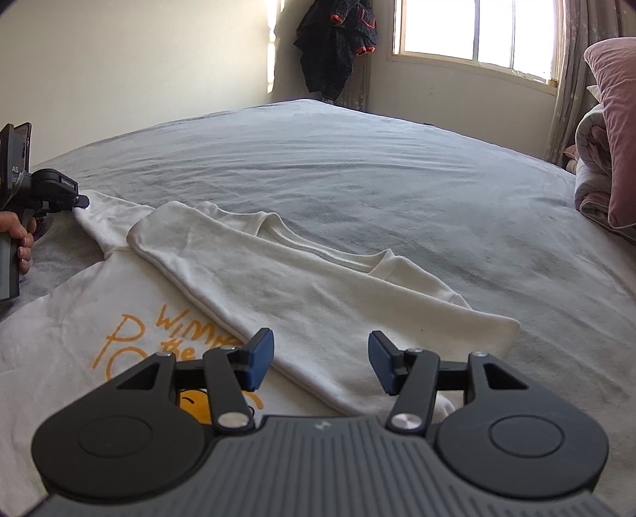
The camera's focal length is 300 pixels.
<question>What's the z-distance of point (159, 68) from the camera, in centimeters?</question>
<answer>138.6 centimeters</answer>
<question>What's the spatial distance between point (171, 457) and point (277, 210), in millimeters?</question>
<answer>344 millimeters</answer>
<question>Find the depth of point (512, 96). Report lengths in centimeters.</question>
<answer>159.4 centimeters</answer>
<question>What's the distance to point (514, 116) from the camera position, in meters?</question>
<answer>1.646 meters</answer>
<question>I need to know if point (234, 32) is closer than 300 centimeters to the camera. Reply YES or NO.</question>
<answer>YES</answer>
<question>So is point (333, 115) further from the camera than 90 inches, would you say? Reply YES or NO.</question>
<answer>NO</answer>
